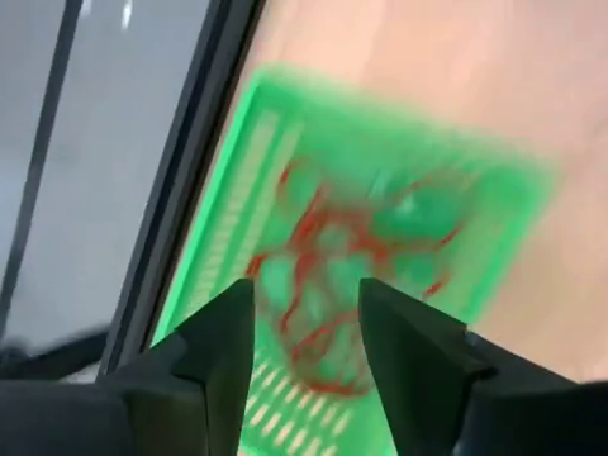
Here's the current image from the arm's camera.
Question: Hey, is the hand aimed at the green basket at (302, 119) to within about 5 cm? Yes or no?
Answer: Yes.

